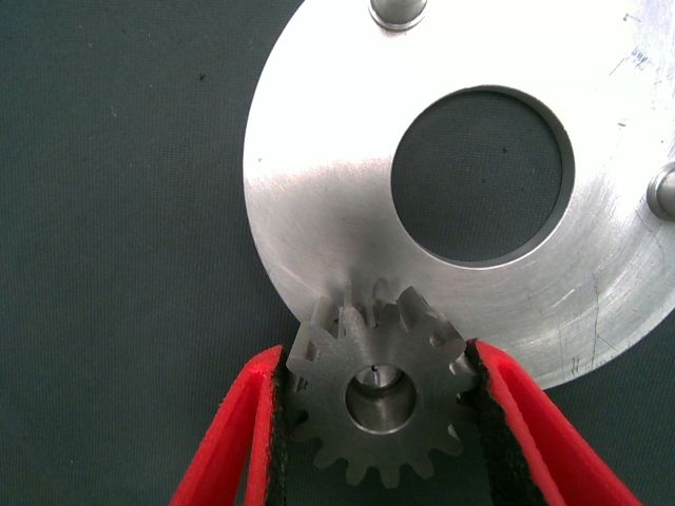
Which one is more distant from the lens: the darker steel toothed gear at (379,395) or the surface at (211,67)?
surface at (211,67)
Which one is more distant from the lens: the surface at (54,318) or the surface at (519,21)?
surface at (54,318)
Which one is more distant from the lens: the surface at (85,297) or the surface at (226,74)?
surface at (85,297)
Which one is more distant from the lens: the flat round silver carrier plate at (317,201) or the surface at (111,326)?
surface at (111,326)
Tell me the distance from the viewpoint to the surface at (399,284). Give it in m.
0.126
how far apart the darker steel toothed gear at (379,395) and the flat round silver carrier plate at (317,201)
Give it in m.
0.059
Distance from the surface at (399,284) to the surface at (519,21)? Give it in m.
0.079
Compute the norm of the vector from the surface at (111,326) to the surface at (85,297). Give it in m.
0.013
